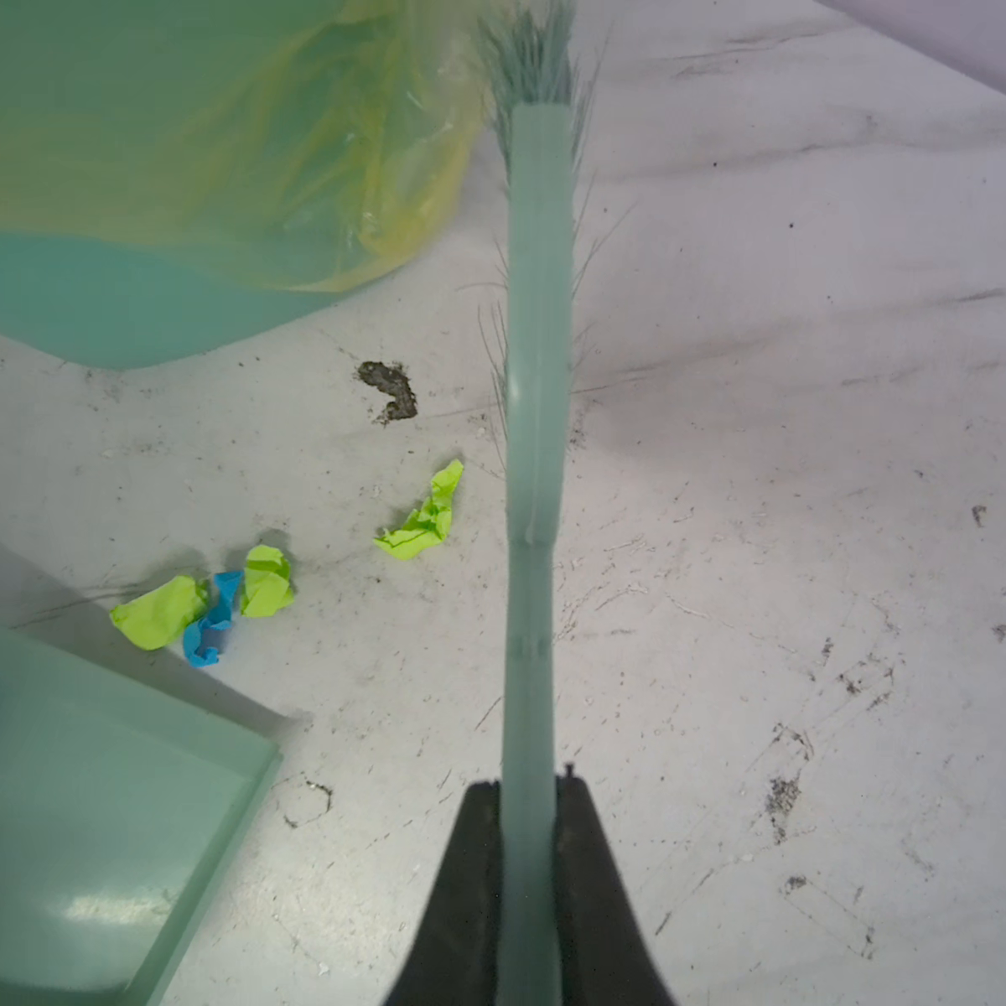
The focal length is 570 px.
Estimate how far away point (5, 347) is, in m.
0.240
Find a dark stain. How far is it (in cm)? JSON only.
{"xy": [382, 375], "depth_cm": 26.0}
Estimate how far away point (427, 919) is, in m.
0.066
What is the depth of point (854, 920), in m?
0.262
